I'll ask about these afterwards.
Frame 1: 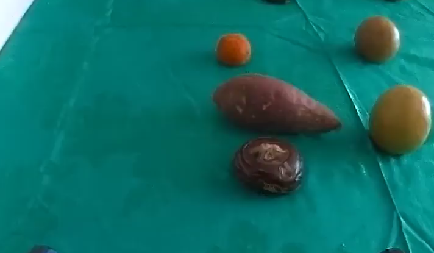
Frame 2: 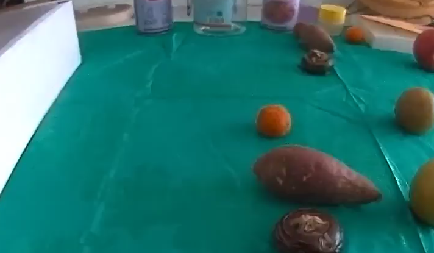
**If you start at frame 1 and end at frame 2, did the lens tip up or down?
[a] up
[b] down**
a

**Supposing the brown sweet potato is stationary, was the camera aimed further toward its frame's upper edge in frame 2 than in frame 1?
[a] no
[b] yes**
b

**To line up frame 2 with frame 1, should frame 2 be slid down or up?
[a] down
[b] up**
b

